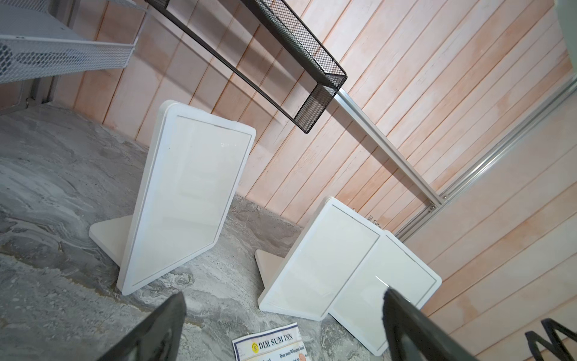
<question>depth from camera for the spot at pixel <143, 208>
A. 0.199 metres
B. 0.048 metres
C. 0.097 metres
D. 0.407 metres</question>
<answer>A</answer>
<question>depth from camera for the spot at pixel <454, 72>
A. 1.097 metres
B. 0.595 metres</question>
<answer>B</answer>
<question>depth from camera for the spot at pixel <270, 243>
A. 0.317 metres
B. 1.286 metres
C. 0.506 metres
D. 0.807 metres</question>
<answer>C</answer>
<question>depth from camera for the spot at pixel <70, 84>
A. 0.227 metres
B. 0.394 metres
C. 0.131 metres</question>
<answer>B</answer>
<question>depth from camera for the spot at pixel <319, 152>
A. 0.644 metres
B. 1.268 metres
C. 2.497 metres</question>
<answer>A</answer>
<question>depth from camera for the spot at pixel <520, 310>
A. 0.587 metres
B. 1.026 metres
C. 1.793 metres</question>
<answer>A</answer>
